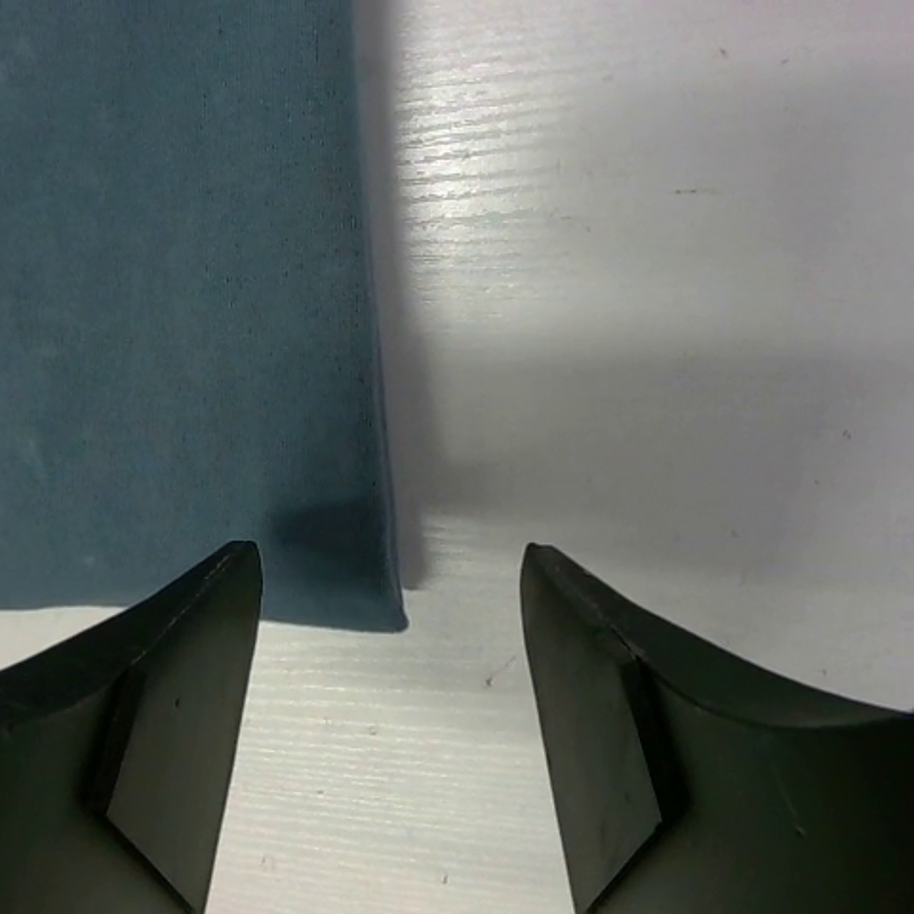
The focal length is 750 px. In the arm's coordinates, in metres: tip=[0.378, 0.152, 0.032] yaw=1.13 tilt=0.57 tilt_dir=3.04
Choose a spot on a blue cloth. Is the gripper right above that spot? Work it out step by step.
Blue cloth: at (82, 322)
Where the gripper would land: (415, 505)
Offset right in the image ~ -0.076 m
Offset up in the image ~ 0.042 m
Image right, in the arm's axes = (cos(yaw), sin(yaw)) = (cos(1.13), sin(1.13)) = (0.427, 0.904)
Image up, in the arm's axes = (-sin(yaw), cos(yaw)) = (-0.904, 0.427)
Move = offset right * image right + offset up * image up = -0.076 * (0.427, 0.904) + 0.042 * (-0.904, 0.427) = (-0.070, -0.051) m
Target = tip + move = (0.378, 0.152) + (-0.070, -0.051) = (0.308, 0.101) m
Length of the move = sqrt((-0.070)**2 + (-0.051)**2) = 0.087 m
Lined up (within 0.02 m)? 0.087 >= 0.02, so no
